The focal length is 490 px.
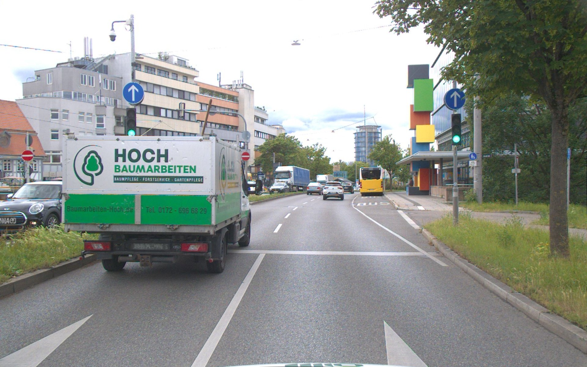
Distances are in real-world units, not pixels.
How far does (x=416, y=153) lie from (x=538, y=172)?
9.43 m

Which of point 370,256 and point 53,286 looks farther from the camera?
point 370,256

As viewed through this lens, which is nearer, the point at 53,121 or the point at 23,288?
the point at 23,288

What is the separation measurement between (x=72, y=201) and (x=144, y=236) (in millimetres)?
986

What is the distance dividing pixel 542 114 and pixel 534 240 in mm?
21193

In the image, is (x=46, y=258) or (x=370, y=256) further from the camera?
(x=370, y=256)

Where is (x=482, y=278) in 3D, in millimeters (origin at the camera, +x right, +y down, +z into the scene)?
(2909, 1481, 7813)

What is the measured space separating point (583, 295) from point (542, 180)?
25714mm

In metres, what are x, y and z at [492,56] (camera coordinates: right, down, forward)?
(2.99, -1.81, 7.59)

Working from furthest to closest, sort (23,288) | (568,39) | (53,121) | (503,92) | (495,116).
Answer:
(53,121) → (495,116) → (503,92) → (568,39) → (23,288)

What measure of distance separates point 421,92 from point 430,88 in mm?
940

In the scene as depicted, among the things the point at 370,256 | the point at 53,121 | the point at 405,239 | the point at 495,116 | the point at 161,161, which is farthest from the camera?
the point at 53,121

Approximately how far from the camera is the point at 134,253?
6724mm

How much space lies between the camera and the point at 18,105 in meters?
64.0

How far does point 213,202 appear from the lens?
675 centimetres

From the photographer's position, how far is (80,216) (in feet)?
20.4

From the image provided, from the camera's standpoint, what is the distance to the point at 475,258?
8795mm

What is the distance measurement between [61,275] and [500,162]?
28068 mm

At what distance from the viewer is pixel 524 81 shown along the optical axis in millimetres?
9046

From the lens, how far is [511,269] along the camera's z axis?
7.72 meters

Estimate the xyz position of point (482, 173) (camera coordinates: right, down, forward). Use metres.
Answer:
(10.15, -0.38, 27.18)

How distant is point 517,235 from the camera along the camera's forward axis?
35.4 feet

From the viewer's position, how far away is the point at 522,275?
7.30 metres
